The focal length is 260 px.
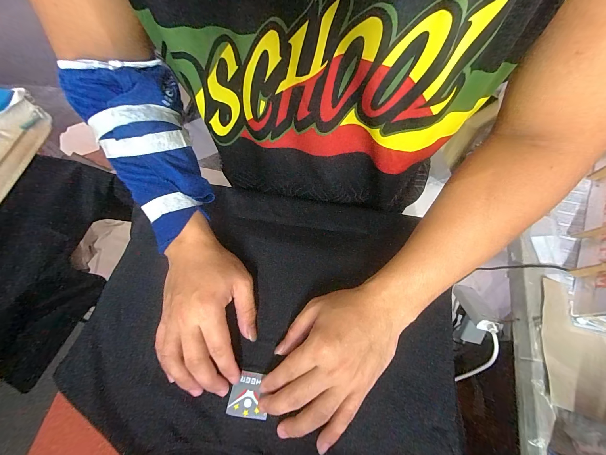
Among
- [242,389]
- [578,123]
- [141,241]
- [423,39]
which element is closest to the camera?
[423,39]

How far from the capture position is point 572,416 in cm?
36.1

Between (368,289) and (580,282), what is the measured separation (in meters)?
0.403

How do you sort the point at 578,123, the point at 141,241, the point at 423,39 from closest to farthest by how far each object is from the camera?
the point at 423,39 < the point at 578,123 < the point at 141,241

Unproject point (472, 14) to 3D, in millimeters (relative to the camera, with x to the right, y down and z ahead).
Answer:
(90, -112, 140)

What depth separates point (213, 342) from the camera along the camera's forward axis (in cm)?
25.2

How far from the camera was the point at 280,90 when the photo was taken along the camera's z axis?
21.2 centimetres

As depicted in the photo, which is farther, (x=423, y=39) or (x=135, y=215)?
(x=135, y=215)

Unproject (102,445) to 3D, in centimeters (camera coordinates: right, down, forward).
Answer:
(-19.7, 21.4, 26.0)

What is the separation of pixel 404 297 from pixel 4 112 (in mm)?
459

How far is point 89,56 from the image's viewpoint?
0.780 ft

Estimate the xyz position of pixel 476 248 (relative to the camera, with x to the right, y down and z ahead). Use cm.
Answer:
(15.9, 1.9, 24.1)

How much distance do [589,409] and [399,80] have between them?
509 millimetres

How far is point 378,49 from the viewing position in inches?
6.46

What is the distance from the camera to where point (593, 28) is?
0.155m

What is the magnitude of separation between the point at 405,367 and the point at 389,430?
62 millimetres

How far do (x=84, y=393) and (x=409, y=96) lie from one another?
15.91 inches

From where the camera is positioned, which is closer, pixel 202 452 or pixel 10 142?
pixel 202 452

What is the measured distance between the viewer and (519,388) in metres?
0.399

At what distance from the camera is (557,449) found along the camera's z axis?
34.0 cm

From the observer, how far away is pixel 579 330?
40.3cm

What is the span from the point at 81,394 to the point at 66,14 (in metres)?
0.345

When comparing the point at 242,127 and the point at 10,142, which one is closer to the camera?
the point at 242,127
